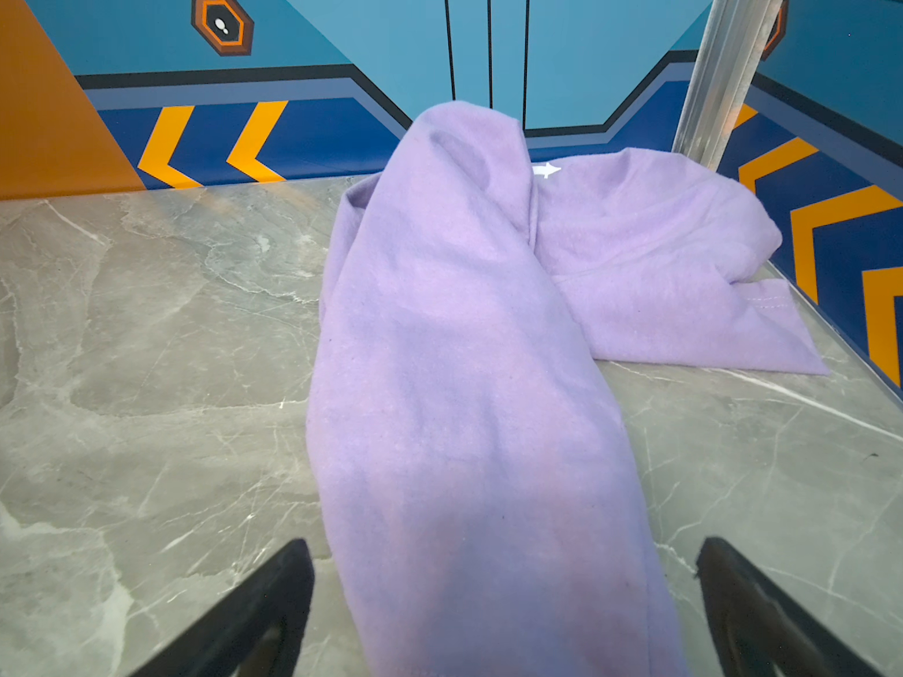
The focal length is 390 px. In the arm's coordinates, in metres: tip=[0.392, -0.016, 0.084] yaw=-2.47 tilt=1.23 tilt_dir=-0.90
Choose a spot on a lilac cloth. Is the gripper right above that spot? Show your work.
Lilac cloth: pixel (497, 275)
Going straight down, the gripper lands at: (502, 610)
Offset right in the picture ≈ -0.002 m
Offset up in the picture ≈ 0.142 m
Picture right, in the arm's axes = (cos(yaw), sin(yaw)) = (cos(-2.47), sin(-2.47)) = (-0.783, -0.622)
Picture up, in the arm's axes = (-sin(yaw), cos(yaw)) = (0.622, -0.783)
Move = offset right × picture right + offset up × picture up = -0.002 × (-0.783, -0.622) + 0.142 × (0.622, -0.783) = (0.090, -0.110) m
New position = tip + move = (0.392, -0.016) + (0.090, -0.110) = (0.482, -0.126) m
Distance to move = √(0.090² + (-0.110)²) = 0.142 m
Lined up (within 0.02 m)? 0.142 ≥ 0.02, so no
